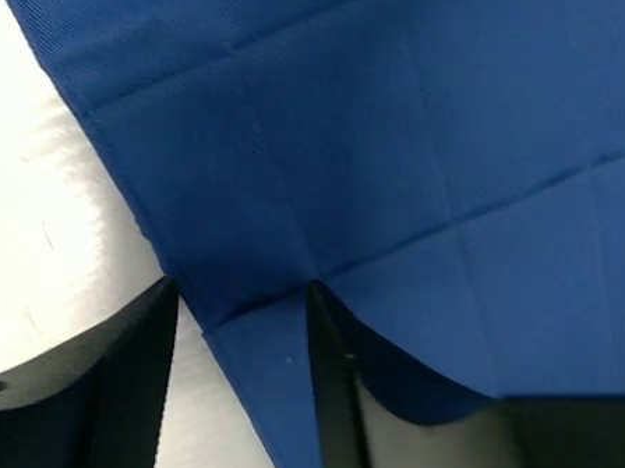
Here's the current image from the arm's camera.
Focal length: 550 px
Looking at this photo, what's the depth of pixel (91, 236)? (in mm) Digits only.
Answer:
137
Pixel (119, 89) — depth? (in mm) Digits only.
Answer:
119
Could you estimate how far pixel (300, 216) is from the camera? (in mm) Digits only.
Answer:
144
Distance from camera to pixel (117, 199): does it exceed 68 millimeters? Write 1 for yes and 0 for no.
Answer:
1
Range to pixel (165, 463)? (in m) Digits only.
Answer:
0.175
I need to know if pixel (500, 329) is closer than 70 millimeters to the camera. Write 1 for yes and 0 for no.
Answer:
0
